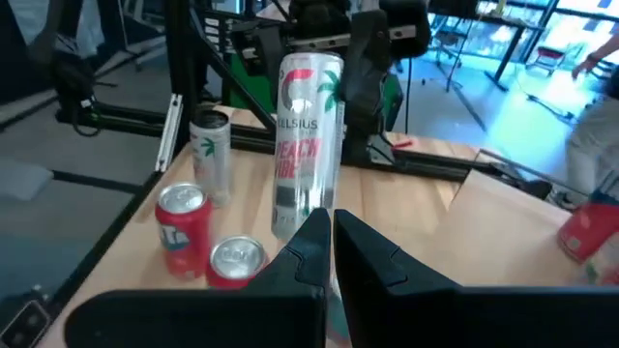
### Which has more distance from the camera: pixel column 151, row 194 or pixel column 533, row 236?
Pixel column 151, row 194

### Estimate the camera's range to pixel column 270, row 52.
Roughly 28.8 centimetres

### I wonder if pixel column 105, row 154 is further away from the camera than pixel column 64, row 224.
Yes

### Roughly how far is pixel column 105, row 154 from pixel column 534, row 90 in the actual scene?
Roughly 460.2 centimetres

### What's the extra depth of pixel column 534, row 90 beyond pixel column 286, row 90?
Roughly 360.6 centimetres

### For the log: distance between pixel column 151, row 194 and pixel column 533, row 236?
Roughly 55.5 centimetres

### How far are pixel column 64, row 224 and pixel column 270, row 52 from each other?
Roughly 169.4 centimetres

